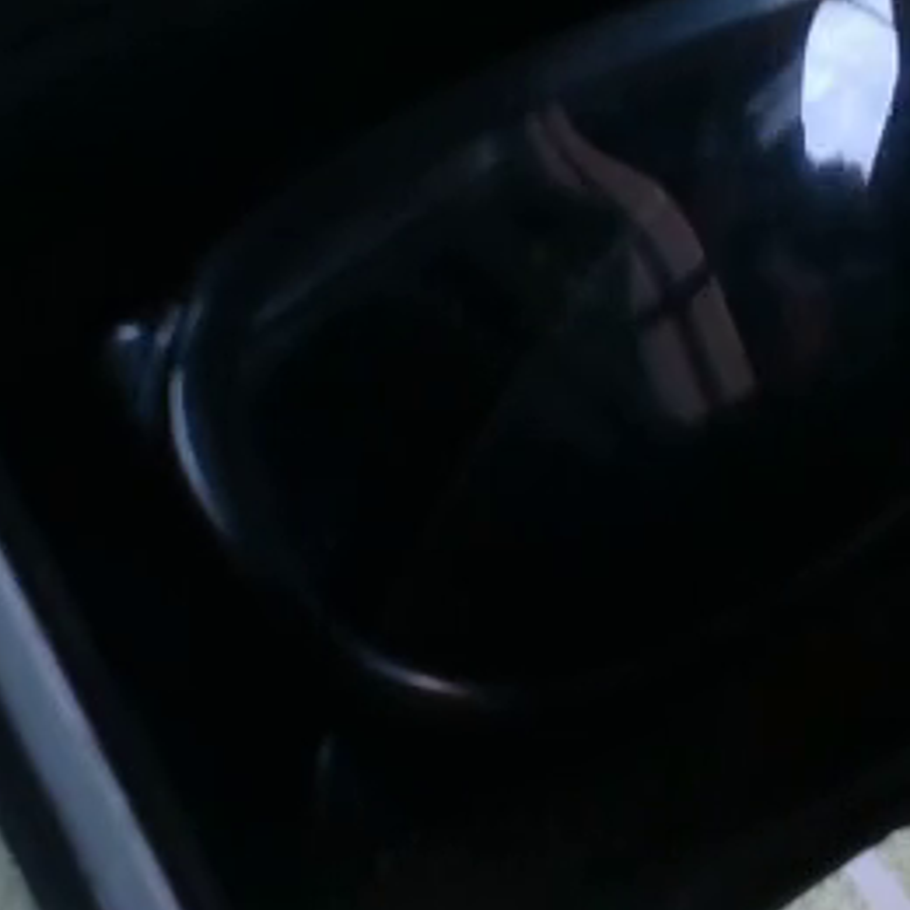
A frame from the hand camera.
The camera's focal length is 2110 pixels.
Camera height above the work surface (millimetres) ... 141
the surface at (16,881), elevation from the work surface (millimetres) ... 0
